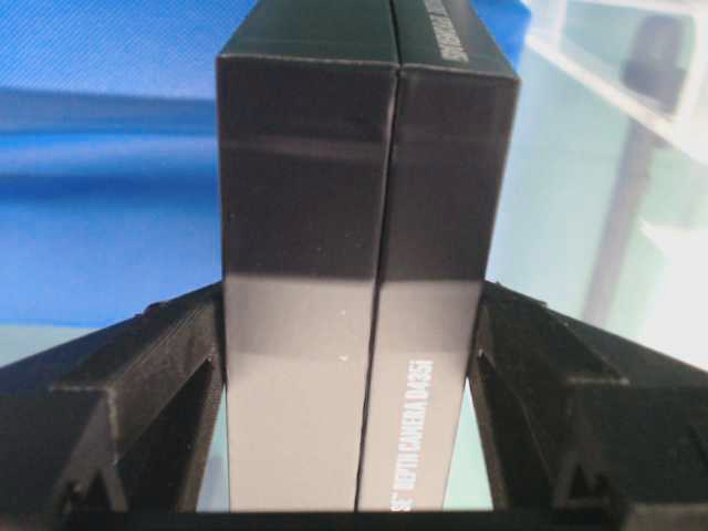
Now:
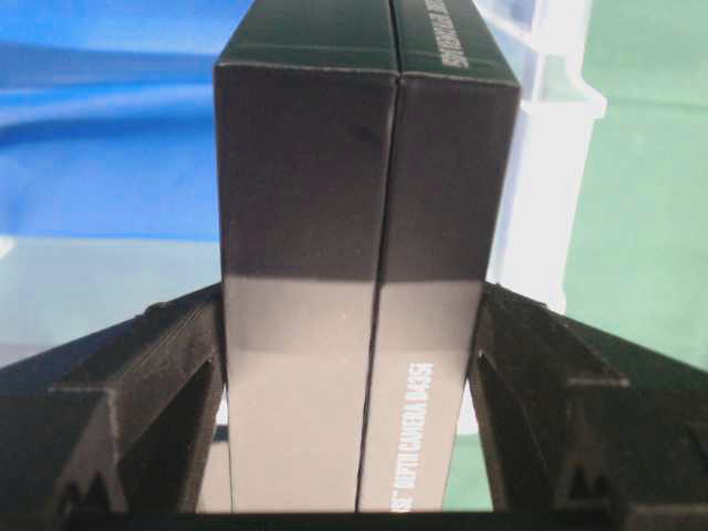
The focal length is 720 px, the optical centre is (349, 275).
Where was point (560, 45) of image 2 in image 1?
out of view
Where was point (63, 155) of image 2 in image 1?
out of view
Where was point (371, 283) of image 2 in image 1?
moved
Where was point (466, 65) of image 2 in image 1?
moved
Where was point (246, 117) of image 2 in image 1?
moved
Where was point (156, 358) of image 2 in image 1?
on the gripper
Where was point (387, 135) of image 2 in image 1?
moved
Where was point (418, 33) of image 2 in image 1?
moved
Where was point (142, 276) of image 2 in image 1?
hidden
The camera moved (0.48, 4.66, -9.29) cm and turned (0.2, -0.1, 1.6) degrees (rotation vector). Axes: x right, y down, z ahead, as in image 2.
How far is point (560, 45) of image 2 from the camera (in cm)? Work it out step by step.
Match in image 1: out of view, so can't triangulate
Depth ≈ 22.5 cm
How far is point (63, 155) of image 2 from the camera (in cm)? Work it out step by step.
Match in image 1: out of view, so can't triangulate
Depth ≈ 37.2 cm
